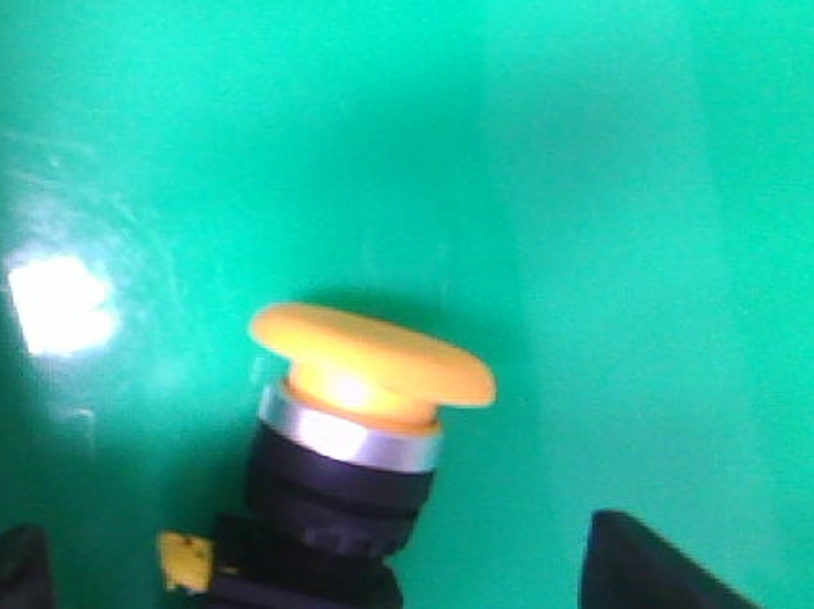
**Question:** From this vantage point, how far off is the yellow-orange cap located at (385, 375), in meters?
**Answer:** I'd estimate 0.116 meters.

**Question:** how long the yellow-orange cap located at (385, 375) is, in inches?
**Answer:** My estimate is 1.2 inches.

